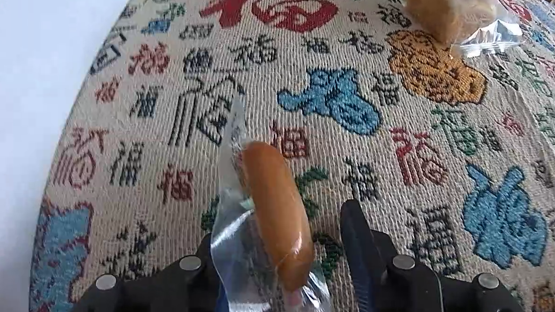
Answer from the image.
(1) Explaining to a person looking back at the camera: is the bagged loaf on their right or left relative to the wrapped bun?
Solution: left
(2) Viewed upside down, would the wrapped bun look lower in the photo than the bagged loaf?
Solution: no
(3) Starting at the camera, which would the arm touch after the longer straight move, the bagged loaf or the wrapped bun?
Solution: the bagged loaf
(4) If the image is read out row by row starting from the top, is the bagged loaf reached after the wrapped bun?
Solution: no
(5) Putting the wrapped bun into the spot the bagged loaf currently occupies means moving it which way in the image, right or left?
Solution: right
